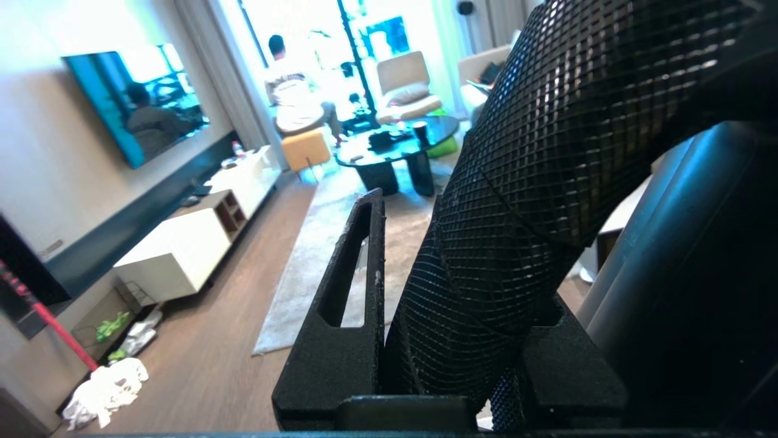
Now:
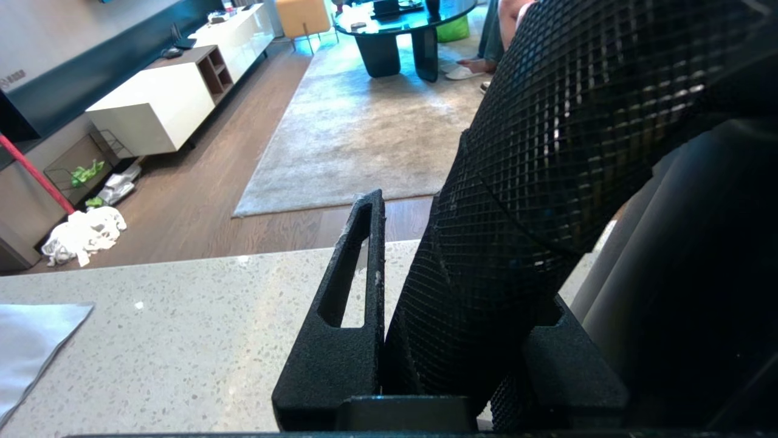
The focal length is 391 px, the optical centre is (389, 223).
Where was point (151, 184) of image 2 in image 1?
[171, 328]
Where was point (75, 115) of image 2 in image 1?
[103, 272]
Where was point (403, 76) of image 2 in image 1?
[402, 195]
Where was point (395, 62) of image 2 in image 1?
[393, 183]
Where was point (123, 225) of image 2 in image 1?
[144, 376]
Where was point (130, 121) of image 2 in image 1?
[153, 269]
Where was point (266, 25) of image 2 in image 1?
[273, 162]
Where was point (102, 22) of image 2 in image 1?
[131, 184]
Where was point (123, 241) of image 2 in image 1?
[145, 393]
